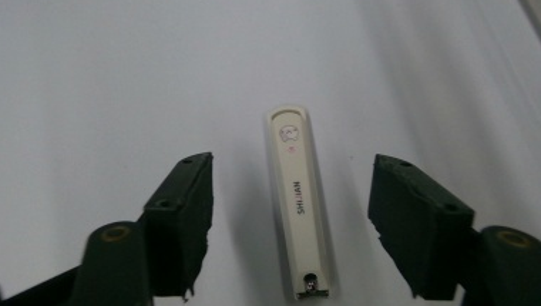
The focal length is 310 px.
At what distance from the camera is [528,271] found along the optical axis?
2.18 inches

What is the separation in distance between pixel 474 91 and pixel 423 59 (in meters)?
0.02

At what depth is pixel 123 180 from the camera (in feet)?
0.41

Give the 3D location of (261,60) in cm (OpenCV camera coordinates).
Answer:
(-0.4, -3.9, 13.2)

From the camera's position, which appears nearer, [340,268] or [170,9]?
[340,268]

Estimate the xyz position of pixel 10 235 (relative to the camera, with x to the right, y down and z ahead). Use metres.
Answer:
(-0.107, 0.034, 0.124)

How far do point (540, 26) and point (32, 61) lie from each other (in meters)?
0.22

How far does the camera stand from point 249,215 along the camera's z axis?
0.12 m

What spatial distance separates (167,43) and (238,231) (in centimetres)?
8.7

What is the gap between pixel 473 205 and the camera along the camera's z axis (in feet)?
0.39

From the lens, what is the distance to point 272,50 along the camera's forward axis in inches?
5.21

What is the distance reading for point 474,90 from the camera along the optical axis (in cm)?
12.5

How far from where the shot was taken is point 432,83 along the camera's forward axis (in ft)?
0.41

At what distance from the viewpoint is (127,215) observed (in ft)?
0.40

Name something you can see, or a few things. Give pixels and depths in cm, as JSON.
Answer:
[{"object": "white nail clipper", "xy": [299, 201], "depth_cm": 11.9}]
